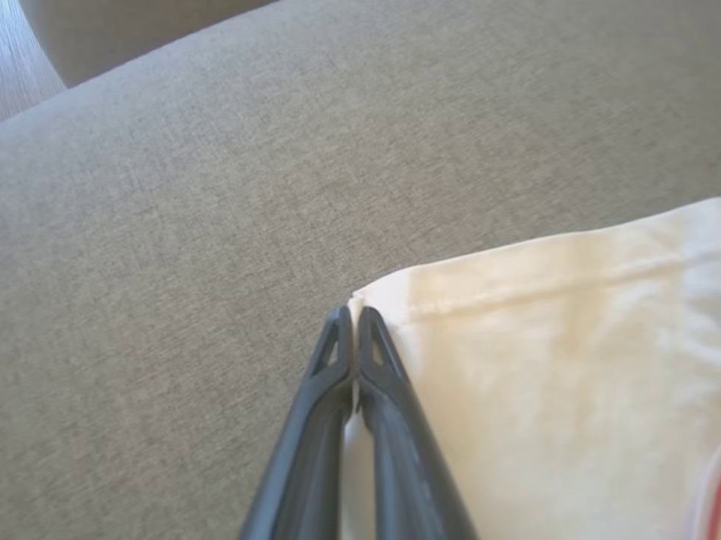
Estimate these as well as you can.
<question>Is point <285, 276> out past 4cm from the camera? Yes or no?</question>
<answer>yes</answer>
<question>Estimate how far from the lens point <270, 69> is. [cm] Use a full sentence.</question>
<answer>Seen from the camera, point <270, 69> lies at a depth of 13.7cm.</answer>
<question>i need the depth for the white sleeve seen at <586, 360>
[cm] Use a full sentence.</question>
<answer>The white sleeve seen at <586, 360> appears at a camera distance of 10.2cm.</answer>
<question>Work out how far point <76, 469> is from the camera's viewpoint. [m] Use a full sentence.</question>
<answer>The depth of point <76, 469> is 0.092m.</answer>
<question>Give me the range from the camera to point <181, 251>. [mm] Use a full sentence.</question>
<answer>The depth of point <181, 251> is 112mm.</answer>
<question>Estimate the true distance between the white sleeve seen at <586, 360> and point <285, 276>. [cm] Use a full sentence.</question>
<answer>The distance of the white sleeve seen at <586, 360> from point <285, 276> is about 8.9cm.</answer>
